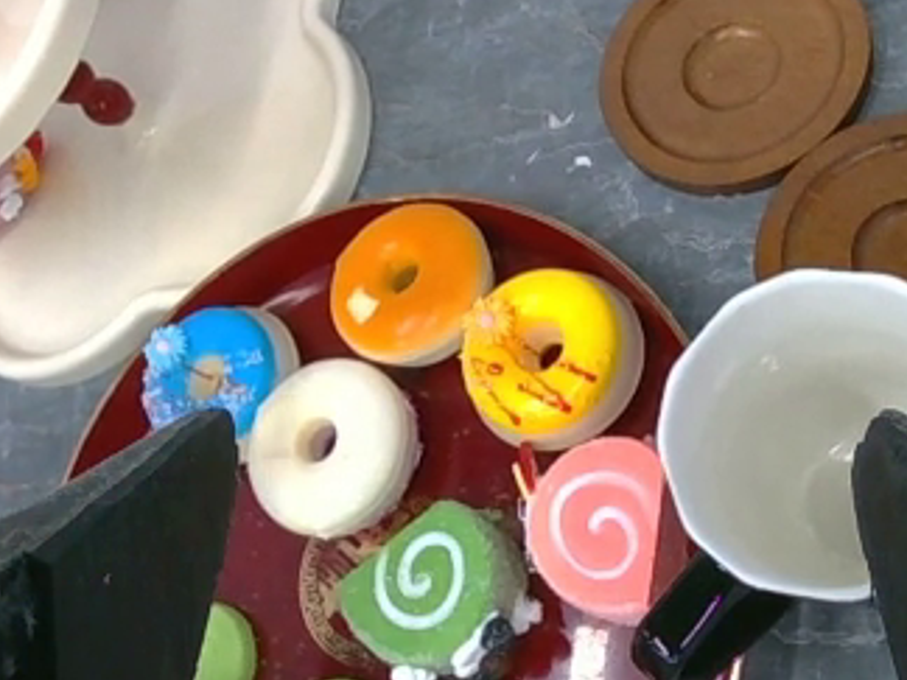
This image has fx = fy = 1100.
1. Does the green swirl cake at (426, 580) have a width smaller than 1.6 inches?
no
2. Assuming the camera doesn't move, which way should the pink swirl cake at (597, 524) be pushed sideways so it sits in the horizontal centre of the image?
left
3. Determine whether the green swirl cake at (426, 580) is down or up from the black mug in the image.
down
